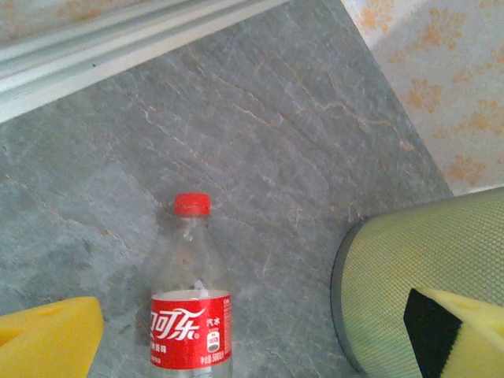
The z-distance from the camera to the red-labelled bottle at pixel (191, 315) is eight inches.
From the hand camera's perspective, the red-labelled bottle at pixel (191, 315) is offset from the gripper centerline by four inches down.
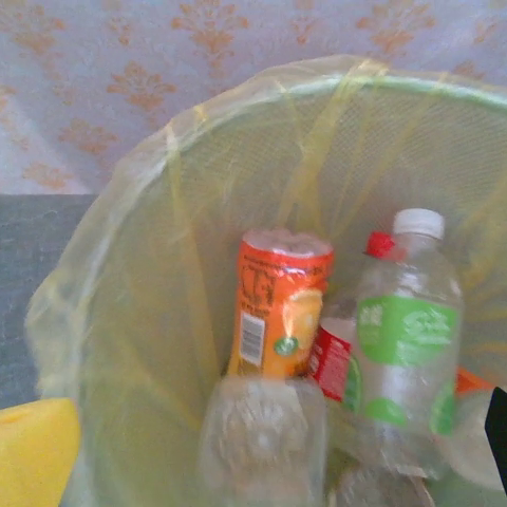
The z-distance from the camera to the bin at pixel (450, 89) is eight inches.
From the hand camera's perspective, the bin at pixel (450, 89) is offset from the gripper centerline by two inches up.
